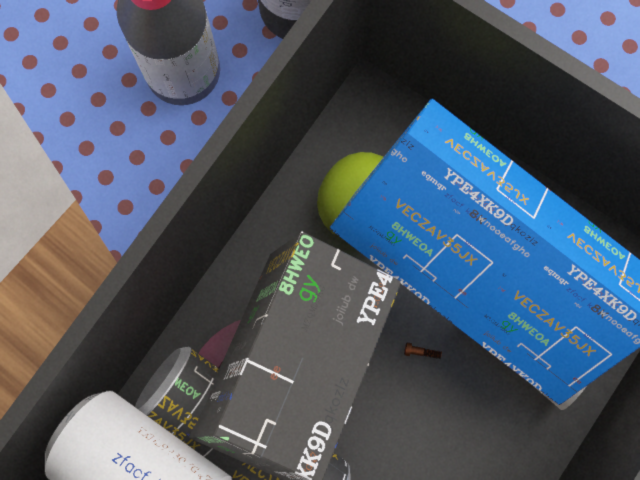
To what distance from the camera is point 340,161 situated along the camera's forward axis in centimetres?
69.8

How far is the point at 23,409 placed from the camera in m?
0.548

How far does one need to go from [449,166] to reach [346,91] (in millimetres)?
217

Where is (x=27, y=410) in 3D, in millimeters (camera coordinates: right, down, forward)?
(-154, 90, 548)

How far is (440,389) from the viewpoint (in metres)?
0.714

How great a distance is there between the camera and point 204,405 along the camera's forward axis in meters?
0.611

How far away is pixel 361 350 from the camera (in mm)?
577

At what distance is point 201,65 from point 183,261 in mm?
143

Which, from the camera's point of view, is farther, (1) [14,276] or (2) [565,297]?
(1) [14,276]

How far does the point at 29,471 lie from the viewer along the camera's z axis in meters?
0.625

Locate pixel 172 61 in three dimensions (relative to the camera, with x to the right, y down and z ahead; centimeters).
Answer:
(-9.6, -11.6, 67.6)

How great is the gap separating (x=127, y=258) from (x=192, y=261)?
0.112 m

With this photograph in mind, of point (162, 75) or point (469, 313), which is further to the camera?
point (162, 75)

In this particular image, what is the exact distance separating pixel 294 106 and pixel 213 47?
0.298 feet

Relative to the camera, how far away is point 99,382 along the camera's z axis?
2.122 ft

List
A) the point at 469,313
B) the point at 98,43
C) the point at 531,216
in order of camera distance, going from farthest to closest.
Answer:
1. the point at 98,43
2. the point at 469,313
3. the point at 531,216

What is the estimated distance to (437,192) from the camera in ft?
1.874
